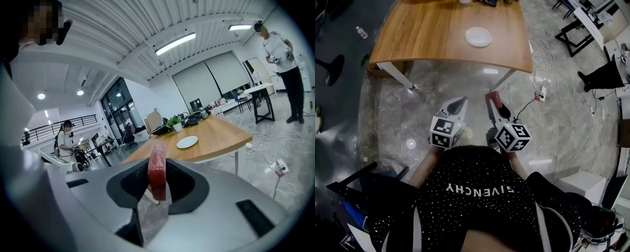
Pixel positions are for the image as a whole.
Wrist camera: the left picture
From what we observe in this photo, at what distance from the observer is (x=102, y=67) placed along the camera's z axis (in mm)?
1349

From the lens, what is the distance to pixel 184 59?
2668 millimetres

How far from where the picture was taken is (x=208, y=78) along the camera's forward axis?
2.71 meters

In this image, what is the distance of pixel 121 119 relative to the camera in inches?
179.74

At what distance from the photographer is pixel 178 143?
54.8 cm

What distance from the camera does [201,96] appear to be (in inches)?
119.40

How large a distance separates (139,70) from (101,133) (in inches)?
227.17

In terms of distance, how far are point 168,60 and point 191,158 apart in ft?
11.43

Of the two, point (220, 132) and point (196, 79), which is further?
point (196, 79)

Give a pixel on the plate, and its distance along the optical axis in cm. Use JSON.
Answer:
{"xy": [187, 142], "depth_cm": 50.5}

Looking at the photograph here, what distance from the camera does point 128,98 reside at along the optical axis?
419.9 centimetres

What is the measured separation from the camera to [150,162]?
89mm

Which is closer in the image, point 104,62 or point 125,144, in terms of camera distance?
point 104,62

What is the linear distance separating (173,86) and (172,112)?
123.5 cm

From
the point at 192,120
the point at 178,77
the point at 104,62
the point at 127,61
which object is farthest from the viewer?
the point at 178,77

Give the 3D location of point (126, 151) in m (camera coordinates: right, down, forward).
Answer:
(-1.574, 1.315, 3.256)

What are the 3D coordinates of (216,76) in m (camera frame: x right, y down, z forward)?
(2.580, -2.145, 2.526)

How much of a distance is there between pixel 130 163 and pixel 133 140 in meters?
4.09
